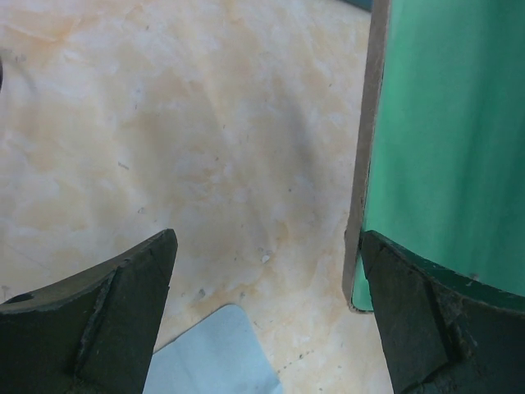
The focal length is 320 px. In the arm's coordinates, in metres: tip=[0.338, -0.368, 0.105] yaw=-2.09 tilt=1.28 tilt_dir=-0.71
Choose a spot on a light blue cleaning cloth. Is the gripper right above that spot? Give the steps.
Light blue cleaning cloth: pixel (217, 357)
Going straight down, the gripper lands at: (203, 263)
Offset right in the picture ~ 0.015 m
Offset up in the picture ~ -0.059 m
Picture right, in the arm's axes = (cos(yaw), sin(yaw)) = (cos(-2.09), sin(-2.09)) = (-0.496, -0.868)
Picture up, in the arm's axes = (-sin(yaw), cos(yaw)) = (0.868, -0.496)
Move = offset right * picture right + offset up * picture up = 0.015 * (-0.496, -0.868) + (-0.059) * (0.868, -0.496) = (-0.059, 0.016) m
Goal = tip + move = (0.338, -0.368) + (-0.059, 0.016) = (0.279, -0.352) m
Length of the move = sqrt((-0.059)**2 + 0.016**2) = 0.061 m
Lined up (within 0.02 m)? 0.061 >= 0.02, so no
